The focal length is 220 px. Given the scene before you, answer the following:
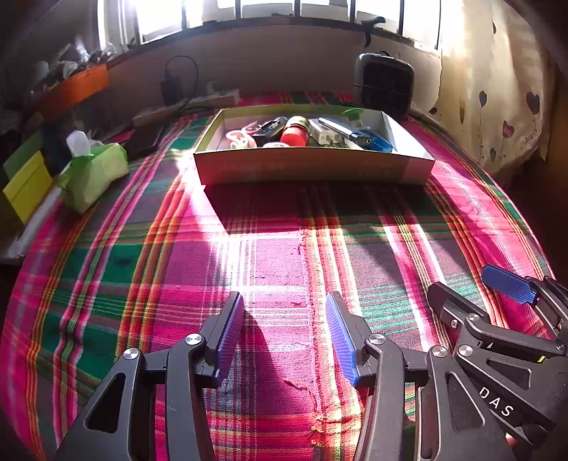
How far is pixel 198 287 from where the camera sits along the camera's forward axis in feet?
0.432

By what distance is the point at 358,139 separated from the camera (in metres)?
0.188

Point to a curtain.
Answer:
(497,89)

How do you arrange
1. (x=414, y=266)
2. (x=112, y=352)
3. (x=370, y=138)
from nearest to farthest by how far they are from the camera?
(x=112, y=352) → (x=414, y=266) → (x=370, y=138)

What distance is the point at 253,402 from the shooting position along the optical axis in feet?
0.291

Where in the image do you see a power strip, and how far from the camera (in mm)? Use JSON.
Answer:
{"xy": [199, 103], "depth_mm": 368}

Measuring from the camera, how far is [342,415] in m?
0.082

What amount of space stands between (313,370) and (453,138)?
1.891ft

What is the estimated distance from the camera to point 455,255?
0.471ft

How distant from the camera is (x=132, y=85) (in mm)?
366

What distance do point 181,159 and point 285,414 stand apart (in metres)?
0.274

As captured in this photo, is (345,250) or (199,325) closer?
(199,325)

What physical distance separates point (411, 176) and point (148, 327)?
0.865ft

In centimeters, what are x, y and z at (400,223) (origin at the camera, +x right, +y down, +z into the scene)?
(9.9, -1.5, 16.6)

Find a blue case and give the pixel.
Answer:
[376,140]

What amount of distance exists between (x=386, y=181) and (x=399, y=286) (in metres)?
0.117

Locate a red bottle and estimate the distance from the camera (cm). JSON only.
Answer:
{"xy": [295, 133], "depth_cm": 20.4}

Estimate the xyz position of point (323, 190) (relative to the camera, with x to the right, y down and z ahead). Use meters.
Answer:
(0.037, -0.046, 0.191)

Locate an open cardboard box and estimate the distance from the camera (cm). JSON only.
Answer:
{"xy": [312, 170], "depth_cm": 18.8}

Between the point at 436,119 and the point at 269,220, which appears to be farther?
the point at 436,119

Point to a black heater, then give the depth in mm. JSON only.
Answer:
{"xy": [385, 85], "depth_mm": 290}

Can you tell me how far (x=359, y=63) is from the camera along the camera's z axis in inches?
11.05

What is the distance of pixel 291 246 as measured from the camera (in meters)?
0.152
